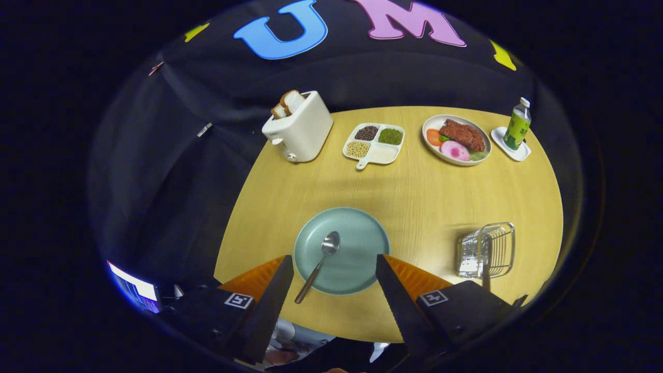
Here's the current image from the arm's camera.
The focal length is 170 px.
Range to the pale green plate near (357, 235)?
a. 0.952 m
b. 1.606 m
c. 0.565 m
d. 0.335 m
d. 0.335 m
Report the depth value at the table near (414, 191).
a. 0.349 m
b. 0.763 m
a. 0.349 m
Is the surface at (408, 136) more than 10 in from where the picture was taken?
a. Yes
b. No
a. Yes
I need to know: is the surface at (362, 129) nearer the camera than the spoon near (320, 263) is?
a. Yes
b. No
b. No
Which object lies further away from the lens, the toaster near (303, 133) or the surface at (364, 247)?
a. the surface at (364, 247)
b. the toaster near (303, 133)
b. the toaster near (303, 133)
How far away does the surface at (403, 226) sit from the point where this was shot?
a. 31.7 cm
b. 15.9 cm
a. 31.7 cm
